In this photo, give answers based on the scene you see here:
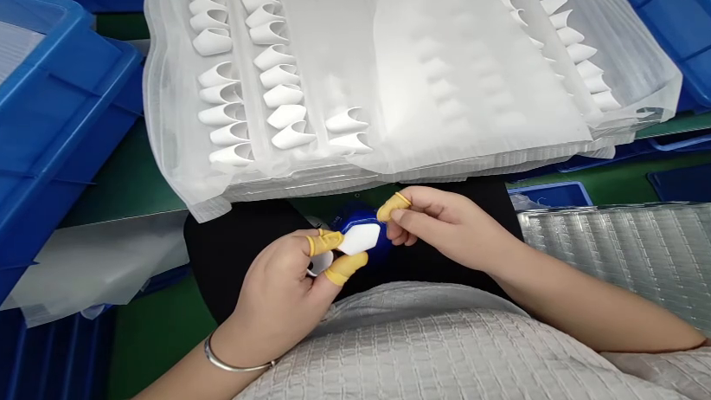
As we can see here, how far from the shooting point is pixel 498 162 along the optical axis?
11.05 inches

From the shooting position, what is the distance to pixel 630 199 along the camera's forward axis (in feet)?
3.993

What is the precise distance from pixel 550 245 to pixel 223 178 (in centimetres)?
61.0

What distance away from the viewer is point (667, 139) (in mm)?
548

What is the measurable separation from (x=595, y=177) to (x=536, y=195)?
22.28 inches

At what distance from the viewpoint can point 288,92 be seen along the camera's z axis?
0.831 feet

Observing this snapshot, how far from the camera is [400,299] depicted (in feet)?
1.094

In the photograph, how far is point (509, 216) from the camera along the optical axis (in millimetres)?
499

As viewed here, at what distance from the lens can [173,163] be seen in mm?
226

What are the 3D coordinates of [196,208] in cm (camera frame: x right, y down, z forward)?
(-15.5, 0.9, 28.0)

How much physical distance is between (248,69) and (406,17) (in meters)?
0.184

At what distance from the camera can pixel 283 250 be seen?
0.673ft

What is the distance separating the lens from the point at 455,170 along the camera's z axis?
11.05 inches

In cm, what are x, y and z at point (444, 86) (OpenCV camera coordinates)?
(9.0, -15.1, 24.8)

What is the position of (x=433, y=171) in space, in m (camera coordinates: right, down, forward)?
(0.083, -0.040, 0.279)

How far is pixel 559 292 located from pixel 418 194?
14.9 centimetres
